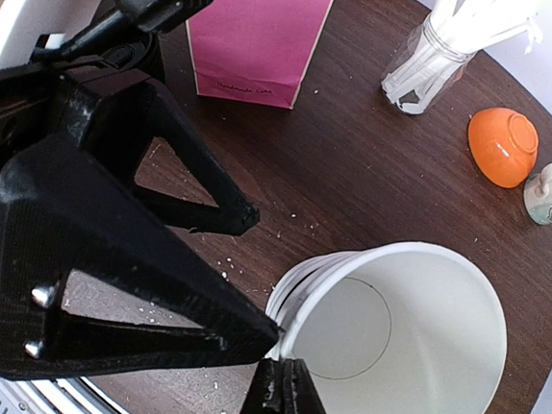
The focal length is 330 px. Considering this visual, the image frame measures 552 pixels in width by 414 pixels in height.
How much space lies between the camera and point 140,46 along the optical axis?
28.2 centimetres

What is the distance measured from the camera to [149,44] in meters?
0.27

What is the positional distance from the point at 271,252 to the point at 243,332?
24.2 cm

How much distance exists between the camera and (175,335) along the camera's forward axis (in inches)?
3.22

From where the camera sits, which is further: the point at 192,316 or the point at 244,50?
the point at 244,50

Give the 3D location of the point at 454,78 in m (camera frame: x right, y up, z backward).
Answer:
(0.196, 0.140, -0.302)

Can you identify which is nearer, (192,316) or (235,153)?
(192,316)

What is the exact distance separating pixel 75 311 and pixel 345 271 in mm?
309

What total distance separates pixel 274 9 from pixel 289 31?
0.086ft

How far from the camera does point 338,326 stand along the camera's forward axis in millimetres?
172

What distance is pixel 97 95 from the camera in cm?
8.0

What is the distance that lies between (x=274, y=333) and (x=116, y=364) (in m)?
0.04

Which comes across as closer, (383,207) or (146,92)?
(146,92)

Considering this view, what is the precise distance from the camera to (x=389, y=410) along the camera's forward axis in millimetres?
123

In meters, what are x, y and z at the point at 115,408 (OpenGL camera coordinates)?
(-0.166, -0.211, -0.267)

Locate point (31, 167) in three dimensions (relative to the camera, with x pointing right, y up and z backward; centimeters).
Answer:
(-3.9, 0.6, -4.1)

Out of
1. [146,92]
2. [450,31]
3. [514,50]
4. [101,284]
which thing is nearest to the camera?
[146,92]

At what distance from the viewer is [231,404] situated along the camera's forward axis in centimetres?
28.2

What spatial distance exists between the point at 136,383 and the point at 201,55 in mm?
326

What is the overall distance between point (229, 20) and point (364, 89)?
0.21 metres

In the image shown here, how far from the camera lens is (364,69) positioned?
15.07 inches

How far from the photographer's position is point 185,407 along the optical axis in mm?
276

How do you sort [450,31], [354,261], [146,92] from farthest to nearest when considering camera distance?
[450,31]
[146,92]
[354,261]
